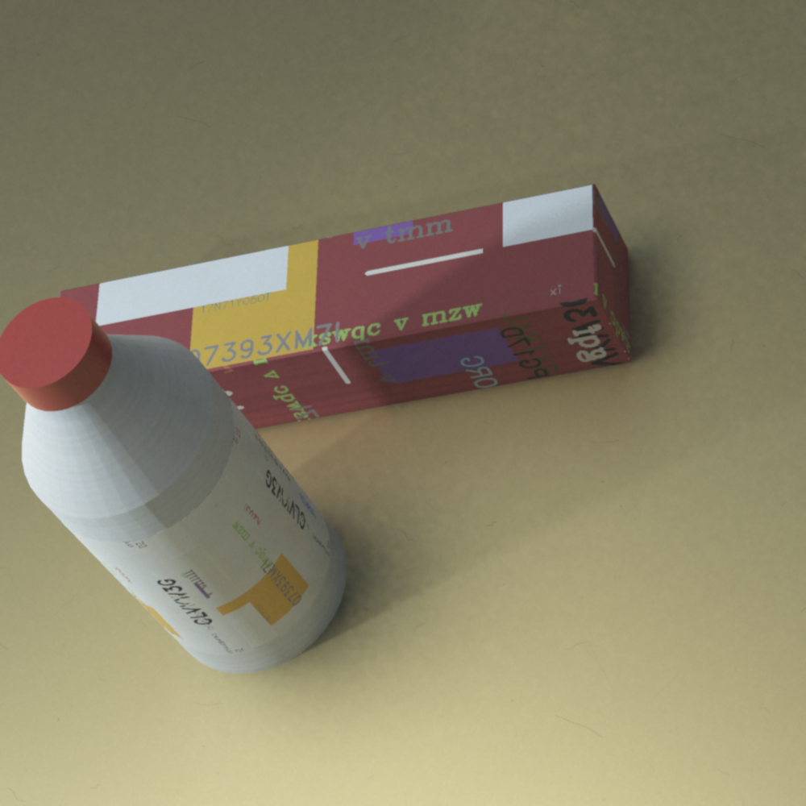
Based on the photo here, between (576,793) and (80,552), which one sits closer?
(576,793)

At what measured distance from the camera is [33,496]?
2.964 feet

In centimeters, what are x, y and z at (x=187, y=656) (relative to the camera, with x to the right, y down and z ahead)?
(-7.0, 8.3, 84.6)

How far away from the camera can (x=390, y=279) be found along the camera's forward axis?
2.772 feet

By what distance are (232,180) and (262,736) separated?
0.226 metres

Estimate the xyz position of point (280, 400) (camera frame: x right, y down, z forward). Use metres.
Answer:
(-0.041, -0.001, 0.867)

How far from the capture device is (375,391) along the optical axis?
2.824 feet

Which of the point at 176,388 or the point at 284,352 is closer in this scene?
the point at 176,388

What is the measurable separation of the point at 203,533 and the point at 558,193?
16.8 centimetres

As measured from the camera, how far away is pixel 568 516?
2.696 ft

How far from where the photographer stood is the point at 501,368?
84.7 centimetres

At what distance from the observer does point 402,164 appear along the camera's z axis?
92.1cm

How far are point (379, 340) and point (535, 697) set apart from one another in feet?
0.418

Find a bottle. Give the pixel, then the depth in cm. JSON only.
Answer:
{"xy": [172, 488], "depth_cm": 74.8}

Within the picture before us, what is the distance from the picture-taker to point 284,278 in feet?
2.824

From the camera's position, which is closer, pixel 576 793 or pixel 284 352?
pixel 576 793

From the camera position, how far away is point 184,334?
0.864 metres

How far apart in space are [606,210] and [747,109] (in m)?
0.071
